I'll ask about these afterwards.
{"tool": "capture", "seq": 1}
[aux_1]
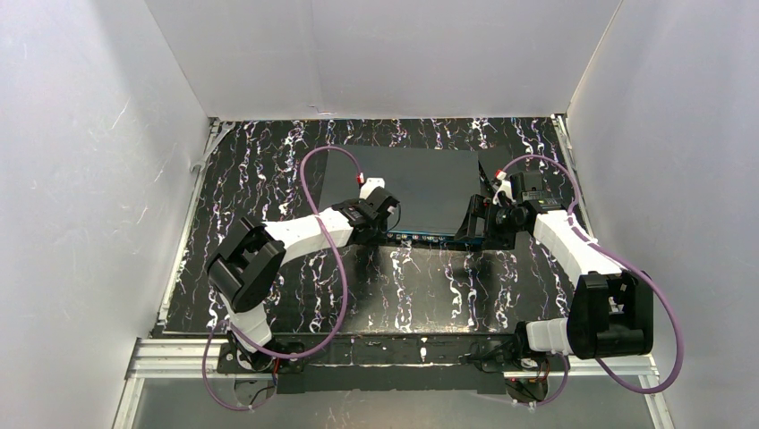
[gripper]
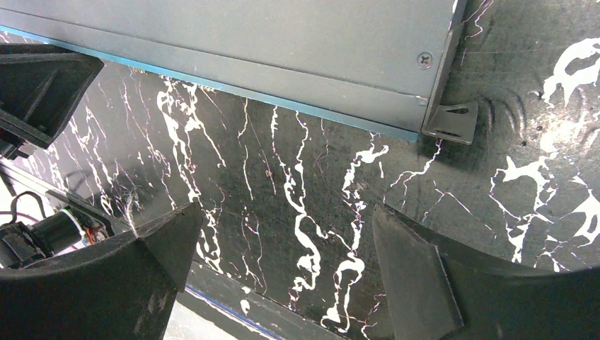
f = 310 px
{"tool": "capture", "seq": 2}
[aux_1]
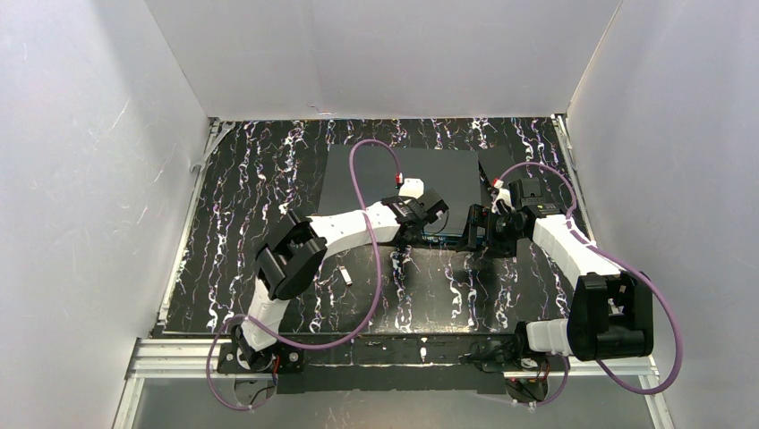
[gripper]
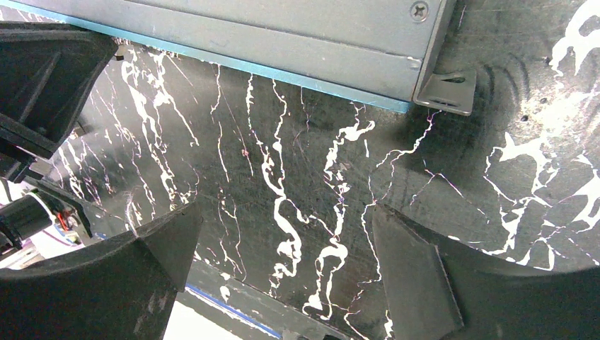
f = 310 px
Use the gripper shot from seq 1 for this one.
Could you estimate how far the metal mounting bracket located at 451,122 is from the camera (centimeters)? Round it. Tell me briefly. Estimated at 14 centimetres.
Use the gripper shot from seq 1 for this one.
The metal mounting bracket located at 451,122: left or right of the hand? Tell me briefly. Right!
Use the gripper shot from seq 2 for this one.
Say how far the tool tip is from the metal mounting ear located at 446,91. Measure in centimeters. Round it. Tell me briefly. The gap is 9 centimetres.
